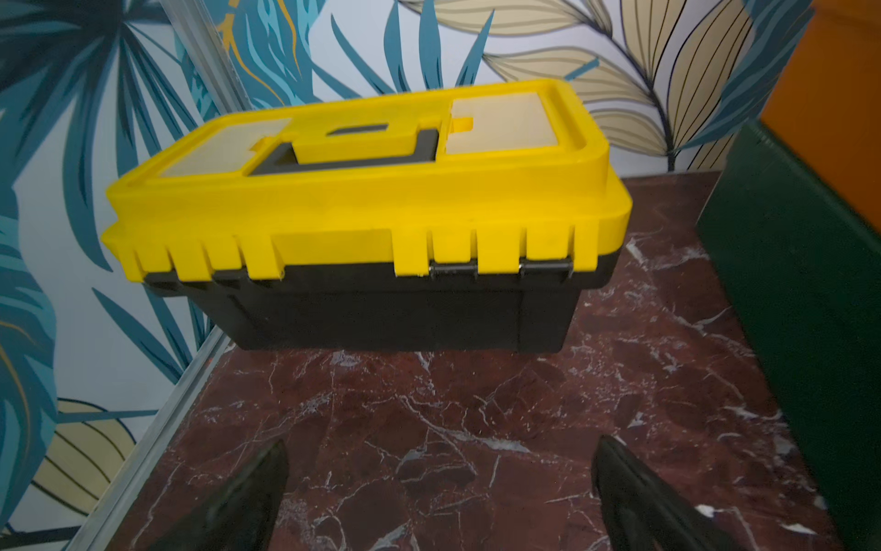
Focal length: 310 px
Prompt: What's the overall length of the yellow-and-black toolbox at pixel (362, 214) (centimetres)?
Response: 33.6

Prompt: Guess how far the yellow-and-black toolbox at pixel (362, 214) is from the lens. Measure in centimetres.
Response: 18.8

